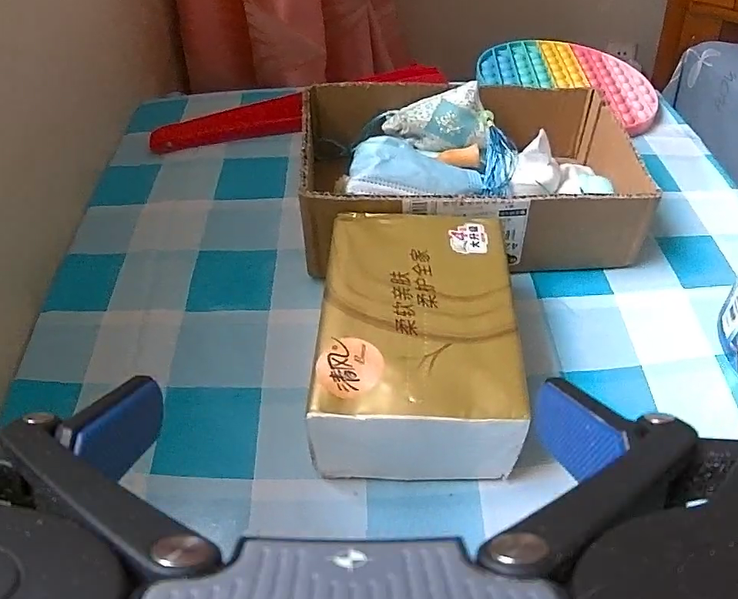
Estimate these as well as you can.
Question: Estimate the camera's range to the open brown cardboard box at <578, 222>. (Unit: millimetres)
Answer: 337 mm

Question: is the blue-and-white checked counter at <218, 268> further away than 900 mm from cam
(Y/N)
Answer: N

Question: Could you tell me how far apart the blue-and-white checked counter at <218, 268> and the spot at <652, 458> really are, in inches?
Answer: 13.1 in

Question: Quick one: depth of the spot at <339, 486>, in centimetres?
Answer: 27.4 cm

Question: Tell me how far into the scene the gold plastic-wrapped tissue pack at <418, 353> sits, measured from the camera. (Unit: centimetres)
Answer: 25.3 cm

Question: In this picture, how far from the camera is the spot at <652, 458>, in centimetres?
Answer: 8.2 cm

